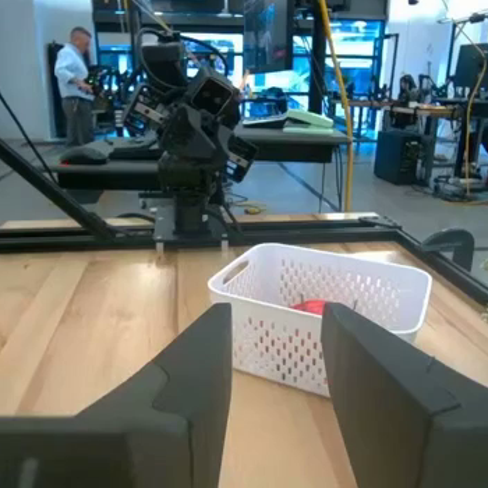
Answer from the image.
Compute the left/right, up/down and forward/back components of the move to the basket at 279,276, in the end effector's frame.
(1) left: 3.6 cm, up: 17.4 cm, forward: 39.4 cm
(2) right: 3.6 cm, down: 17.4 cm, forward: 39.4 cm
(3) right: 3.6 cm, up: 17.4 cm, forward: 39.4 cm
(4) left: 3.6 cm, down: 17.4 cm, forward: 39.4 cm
2
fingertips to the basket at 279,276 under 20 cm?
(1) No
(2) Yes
1
